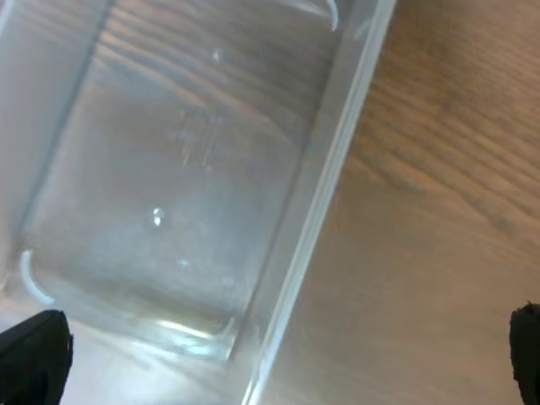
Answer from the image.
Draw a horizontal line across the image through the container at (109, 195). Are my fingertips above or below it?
below

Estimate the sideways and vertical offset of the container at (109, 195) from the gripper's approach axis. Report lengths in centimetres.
13.3 cm to the left / 6.8 cm down

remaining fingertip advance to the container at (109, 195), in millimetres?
roughly 184 mm

